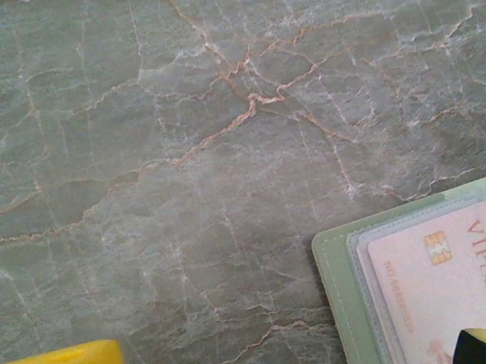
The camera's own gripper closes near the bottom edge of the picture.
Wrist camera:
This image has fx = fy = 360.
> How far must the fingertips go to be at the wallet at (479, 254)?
Approximately 89 millimetres.
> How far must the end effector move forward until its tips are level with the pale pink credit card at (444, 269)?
Still 43 millimetres.
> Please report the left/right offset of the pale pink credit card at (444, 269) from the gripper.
Looks like 59 millimetres right.
